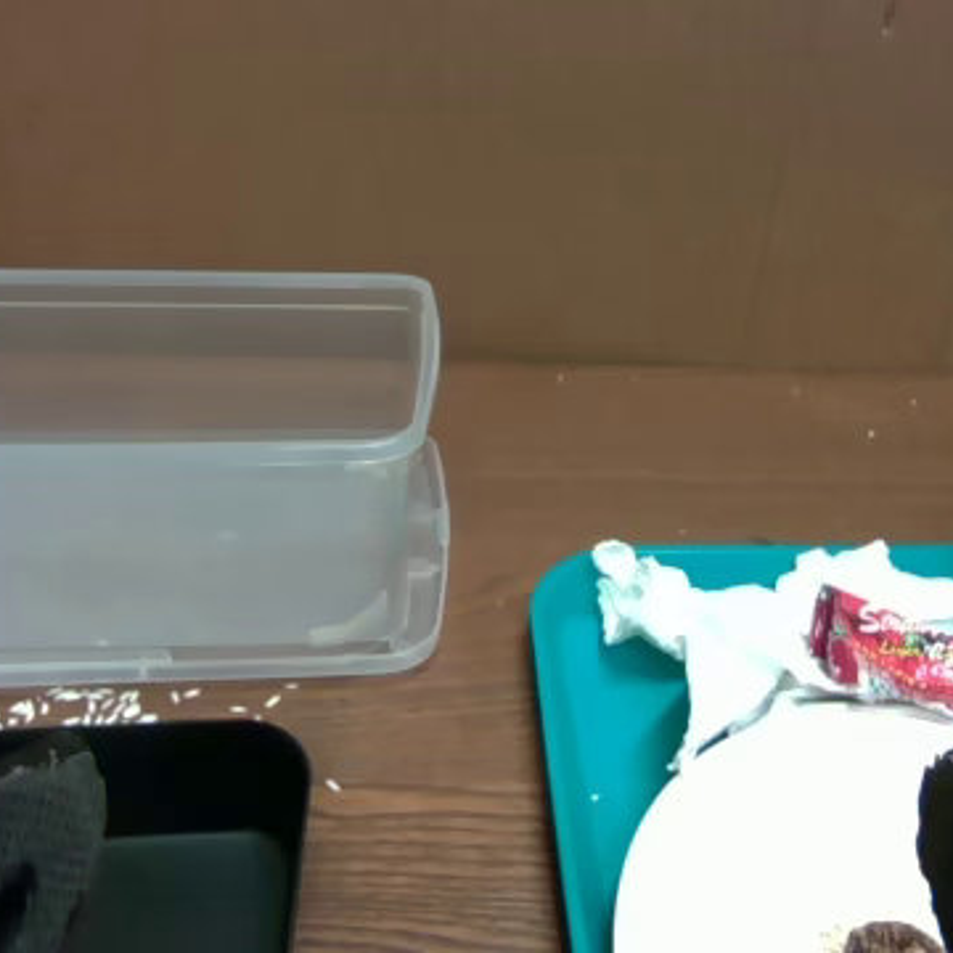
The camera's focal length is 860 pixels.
[request] Were the photo reflected across its horizontal midline, where would the white napkin located at (x=734, y=631) end up, left or right?
[reply] right
[request] If a hook dragged the white plate located at (x=769, y=861) horizontally until it lined up with the picture's centre, would it move right or left?
[reply] left
